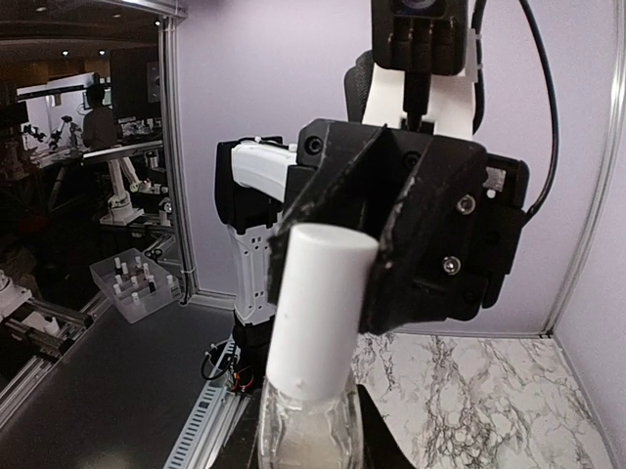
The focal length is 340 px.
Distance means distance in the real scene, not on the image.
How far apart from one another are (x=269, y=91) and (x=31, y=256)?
2695 mm

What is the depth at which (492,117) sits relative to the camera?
602 millimetres

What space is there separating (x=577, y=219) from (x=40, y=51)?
194.07 inches

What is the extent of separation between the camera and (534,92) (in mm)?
561

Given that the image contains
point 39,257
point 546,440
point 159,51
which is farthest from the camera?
point 39,257

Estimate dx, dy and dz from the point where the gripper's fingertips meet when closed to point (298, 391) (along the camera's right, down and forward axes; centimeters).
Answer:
(-0.2, -2.3, -3.8)

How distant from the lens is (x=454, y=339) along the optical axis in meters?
0.745

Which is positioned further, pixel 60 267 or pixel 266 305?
pixel 60 267

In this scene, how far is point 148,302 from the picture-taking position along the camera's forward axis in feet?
2.594

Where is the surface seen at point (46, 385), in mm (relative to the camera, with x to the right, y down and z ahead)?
(-563, 337, 533)

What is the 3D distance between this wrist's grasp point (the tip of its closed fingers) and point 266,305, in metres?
0.483

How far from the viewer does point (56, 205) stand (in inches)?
110.56

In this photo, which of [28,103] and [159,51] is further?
[28,103]

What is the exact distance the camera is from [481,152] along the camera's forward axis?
0.344 feet

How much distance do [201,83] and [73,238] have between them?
303.6 cm

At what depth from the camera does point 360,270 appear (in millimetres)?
60

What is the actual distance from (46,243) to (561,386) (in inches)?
137.96

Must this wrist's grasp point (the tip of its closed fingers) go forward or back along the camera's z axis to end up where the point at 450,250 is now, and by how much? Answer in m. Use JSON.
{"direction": "forward", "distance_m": 0.019}

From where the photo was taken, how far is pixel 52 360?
0.601 metres

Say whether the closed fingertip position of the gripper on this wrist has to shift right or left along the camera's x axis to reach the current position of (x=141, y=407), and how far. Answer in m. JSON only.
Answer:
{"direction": "left", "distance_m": 0.316}

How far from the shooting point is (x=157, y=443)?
47.4cm

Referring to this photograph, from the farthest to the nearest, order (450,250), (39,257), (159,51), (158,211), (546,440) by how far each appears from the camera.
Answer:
(39,257), (158,211), (159,51), (546,440), (450,250)

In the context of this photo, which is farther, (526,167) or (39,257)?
(39,257)

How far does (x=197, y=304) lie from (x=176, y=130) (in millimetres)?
449

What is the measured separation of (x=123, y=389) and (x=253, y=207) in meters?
0.475

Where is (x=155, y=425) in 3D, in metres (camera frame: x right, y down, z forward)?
(-0.274, 0.356, 0.507)

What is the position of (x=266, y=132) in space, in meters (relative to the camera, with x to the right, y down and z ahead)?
(-0.080, -0.212, 0.698)
